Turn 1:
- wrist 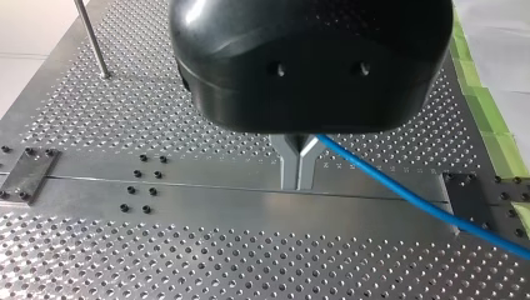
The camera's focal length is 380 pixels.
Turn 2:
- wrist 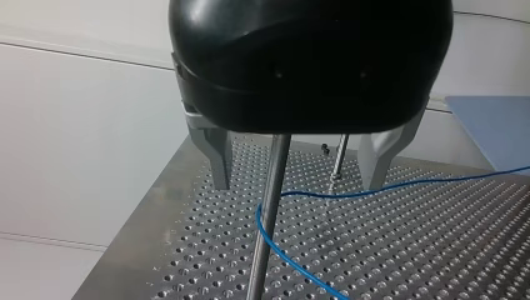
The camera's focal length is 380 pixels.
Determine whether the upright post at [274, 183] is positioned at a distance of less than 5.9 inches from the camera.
no
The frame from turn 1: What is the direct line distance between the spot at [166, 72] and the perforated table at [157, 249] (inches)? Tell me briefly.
Approximately 14.5 inches.
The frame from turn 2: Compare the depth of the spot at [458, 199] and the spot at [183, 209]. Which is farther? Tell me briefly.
The spot at [458, 199].
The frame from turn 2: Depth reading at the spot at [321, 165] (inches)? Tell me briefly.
Its depth is about 25.0 inches.
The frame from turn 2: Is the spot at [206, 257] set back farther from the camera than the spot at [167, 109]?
no
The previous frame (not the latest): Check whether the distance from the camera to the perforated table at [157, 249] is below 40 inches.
yes
